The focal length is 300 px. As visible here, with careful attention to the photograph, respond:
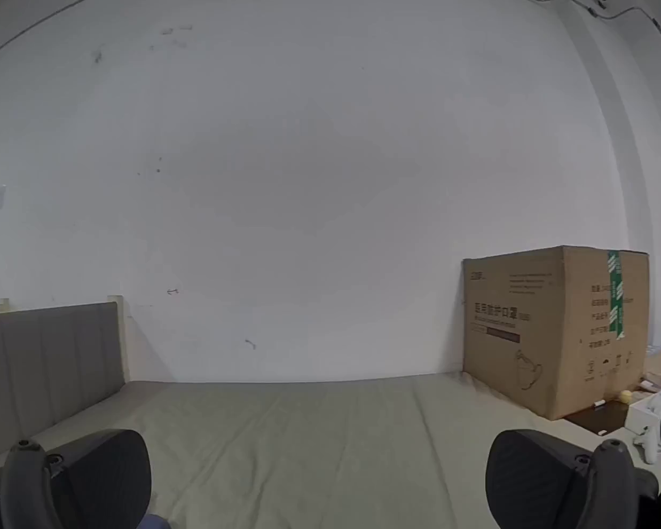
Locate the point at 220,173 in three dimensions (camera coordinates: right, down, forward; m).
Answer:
(-0.464, -0.398, 1.214)

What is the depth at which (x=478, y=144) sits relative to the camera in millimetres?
1315

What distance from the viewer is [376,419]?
787 millimetres

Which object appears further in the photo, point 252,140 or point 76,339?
point 252,140

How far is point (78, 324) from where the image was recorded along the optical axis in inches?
31.37

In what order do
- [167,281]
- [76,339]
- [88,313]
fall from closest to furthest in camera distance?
[76,339] → [88,313] → [167,281]

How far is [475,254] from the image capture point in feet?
4.197

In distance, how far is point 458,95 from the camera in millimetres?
1328

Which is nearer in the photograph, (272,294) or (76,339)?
(76,339)

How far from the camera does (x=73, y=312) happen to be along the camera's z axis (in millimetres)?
779

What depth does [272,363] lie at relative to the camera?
1.174 m

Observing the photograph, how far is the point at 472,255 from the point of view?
4.193 ft

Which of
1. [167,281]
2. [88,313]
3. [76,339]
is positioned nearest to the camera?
[76,339]

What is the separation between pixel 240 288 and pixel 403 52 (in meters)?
1.434

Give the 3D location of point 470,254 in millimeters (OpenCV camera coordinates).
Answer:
(629, -54, 1278)

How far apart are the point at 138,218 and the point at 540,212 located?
1.933 meters

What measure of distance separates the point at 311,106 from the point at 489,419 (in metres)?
1.383

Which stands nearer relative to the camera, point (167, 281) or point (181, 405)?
point (181, 405)

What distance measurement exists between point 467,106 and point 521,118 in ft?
1.157

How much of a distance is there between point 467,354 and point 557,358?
55.7 centimetres

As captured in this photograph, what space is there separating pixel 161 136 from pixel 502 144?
1656 millimetres

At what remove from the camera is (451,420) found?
0.739 m

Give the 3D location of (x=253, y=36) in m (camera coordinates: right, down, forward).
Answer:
(-0.379, -1.204, 1.277)
